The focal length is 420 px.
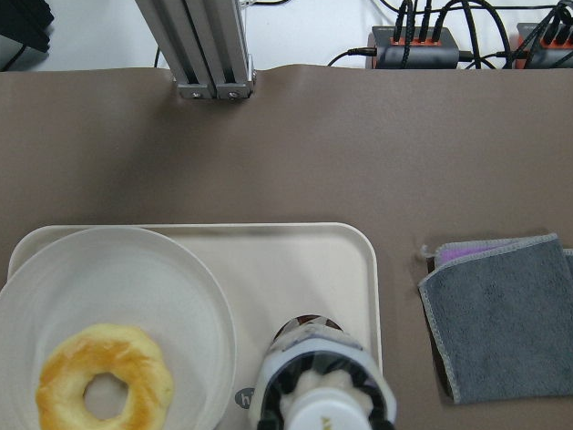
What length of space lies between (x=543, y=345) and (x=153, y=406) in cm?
30.6

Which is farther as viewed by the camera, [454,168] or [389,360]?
[454,168]

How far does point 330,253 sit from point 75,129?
0.847 feet

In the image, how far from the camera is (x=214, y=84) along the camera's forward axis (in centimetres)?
37.2

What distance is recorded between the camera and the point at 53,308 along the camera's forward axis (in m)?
0.349

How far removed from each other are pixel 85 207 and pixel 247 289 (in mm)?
162

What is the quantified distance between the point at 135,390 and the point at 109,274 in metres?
0.098

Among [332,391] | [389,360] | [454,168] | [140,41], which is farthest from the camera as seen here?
[140,41]

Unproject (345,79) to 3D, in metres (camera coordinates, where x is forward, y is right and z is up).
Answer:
(0.394, 0.055, 0.127)

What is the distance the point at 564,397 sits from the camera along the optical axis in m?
0.337

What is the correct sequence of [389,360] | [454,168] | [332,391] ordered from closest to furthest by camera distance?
[332,391] → [389,360] → [454,168]

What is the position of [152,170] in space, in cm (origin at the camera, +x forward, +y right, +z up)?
(37.8, -12.0, 4.0)

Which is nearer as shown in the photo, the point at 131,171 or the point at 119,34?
the point at 131,171

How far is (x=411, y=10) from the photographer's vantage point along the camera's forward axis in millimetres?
436

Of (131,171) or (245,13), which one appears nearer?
(131,171)

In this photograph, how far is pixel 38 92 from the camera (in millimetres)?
394

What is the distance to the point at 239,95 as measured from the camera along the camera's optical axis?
38.2cm

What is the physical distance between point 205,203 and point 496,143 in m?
0.267

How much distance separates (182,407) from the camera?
13.10 inches

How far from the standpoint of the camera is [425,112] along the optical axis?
38.6 cm

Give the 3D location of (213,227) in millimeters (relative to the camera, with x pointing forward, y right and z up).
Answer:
(359, -62, -10)

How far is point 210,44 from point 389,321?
260mm

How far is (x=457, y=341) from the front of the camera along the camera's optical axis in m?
0.337
